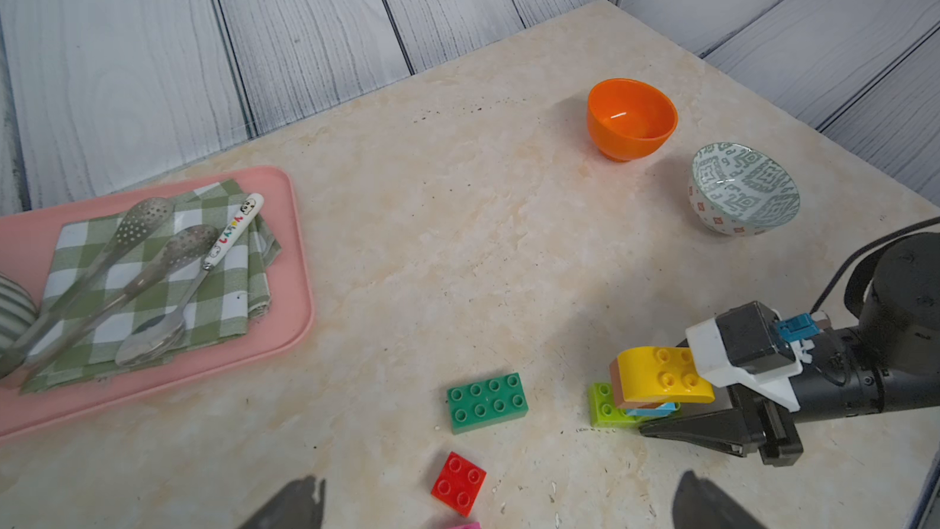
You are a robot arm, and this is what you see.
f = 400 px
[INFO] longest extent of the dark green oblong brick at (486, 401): 62 millimetres
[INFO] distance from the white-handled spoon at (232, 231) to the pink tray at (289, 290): 76 millimetres
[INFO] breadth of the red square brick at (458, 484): 31 millimetres
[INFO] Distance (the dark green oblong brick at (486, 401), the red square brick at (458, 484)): 60 millimetres
